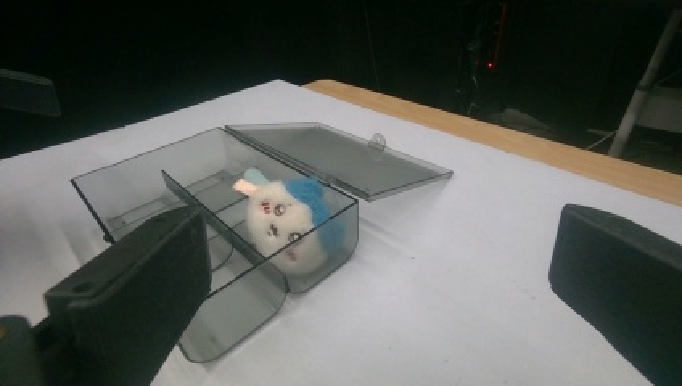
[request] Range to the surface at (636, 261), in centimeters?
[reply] 6.7 centimeters
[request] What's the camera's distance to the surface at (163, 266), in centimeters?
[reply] 6.6 centimeters
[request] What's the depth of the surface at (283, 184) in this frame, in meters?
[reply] 0.232 meters
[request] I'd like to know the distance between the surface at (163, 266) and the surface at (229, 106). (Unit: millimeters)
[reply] 479 millimeters
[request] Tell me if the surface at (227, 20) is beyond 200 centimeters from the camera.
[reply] no
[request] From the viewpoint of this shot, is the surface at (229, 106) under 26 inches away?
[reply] yes
